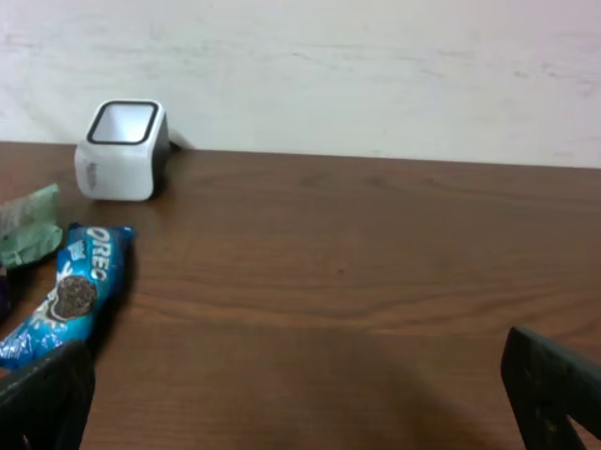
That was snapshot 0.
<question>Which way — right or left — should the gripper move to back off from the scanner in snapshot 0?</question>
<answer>right</answer>
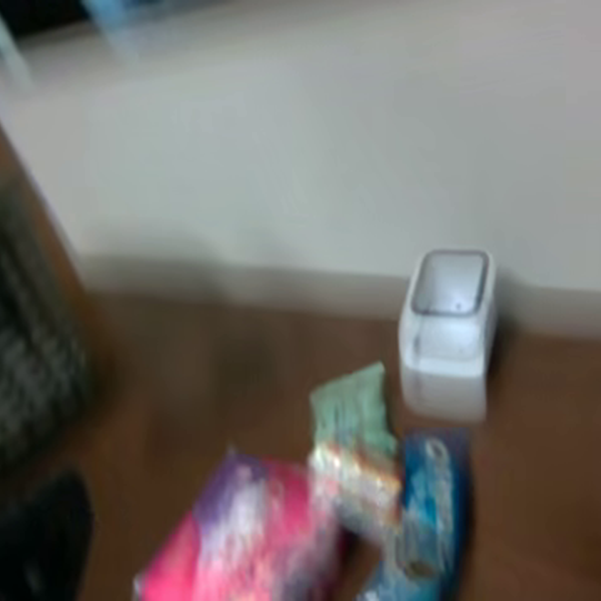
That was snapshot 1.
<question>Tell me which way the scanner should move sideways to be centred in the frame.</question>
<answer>left</answer>
